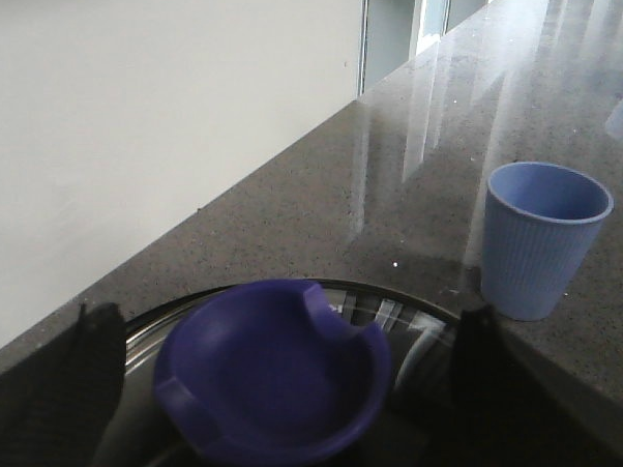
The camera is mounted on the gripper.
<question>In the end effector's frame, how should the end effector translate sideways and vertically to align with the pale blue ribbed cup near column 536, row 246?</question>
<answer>Right by 17.3 cm, then down by 8.5 cm.</answer>
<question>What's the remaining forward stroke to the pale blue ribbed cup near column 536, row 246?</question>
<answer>22.2 cm.</answer>
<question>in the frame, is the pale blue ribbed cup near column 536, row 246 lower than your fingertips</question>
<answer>No.</answer>
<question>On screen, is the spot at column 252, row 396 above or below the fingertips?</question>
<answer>Below.</answer>
